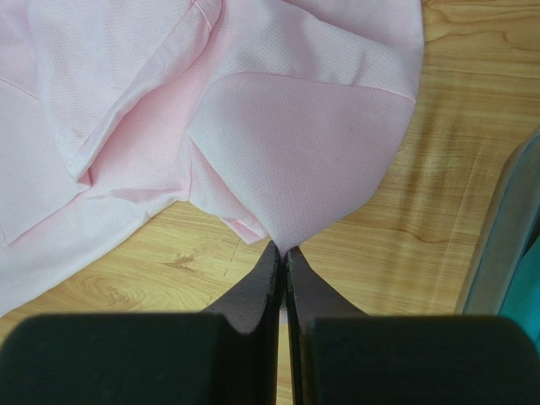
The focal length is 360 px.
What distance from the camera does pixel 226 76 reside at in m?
0.175

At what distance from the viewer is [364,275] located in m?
0.222

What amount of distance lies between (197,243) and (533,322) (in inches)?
7.68

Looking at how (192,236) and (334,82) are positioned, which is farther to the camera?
(192,236)

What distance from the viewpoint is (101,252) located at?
27.1 cm

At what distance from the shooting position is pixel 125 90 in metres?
0.214

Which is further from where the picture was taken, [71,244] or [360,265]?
[71,244]

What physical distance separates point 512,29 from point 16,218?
34.6 centimetres

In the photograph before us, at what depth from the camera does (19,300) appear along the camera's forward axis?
1.013ft

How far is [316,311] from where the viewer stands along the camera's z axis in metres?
0.076

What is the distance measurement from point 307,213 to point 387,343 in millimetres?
117

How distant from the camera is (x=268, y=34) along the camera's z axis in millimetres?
174

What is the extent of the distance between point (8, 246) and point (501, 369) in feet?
1.147

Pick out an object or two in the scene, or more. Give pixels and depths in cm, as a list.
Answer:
- pink cloth [295, 161]: 15.5 cm

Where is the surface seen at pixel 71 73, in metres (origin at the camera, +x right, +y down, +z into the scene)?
(-0.121, -0.079, 0.226)

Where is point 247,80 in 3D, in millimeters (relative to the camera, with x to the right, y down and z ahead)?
(-11, -58, 172)

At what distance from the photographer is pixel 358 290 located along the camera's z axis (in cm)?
22.6

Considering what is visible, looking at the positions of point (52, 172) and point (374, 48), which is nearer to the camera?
point (374, 48)
